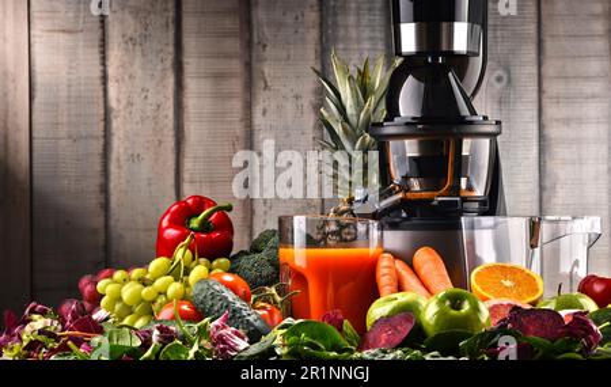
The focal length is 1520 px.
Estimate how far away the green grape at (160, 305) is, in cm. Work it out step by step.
Edge pixels: (166, 296), (153, 309)
Physical size ≈ 2.1 cm
Apparent size = √((166 - 153)² + (309 - 296)²) = 18 px
Depth = focal length × physical size / apparent size = 1520 × 2.1 / 18 = 177.3 cm
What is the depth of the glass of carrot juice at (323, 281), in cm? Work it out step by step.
Edge pixels: (358, 217), (358, 331)
Physical size ≈ 12.3 cm
Apparent size = 331 - 217 = 114 px
Depth = focal length × physical size / apparent size = 1520 × 12.3 / 114 = 164.0 cm
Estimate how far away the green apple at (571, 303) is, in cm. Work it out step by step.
Edge pixels: (537, 305), (598, 307)
Physical size ≈ 6.2 cm
Apparent size = √((598 - 537)² + (307 - 305)²) = 61 px
Depth = focal length × physical size / apparent size = 1520 × 6.2 / 61 = 154.5 cm
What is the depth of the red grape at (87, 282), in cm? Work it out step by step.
Edge pixels: (77, 286), (95, 276)
Physical size ≈ 2.7 cm
Apparent size = √((95 - 77)² + (286 - 276)²) = 21 px
Depth = focal length × physical size / apparent size = 1520 × 2.7 / 21 = 195.4 cm
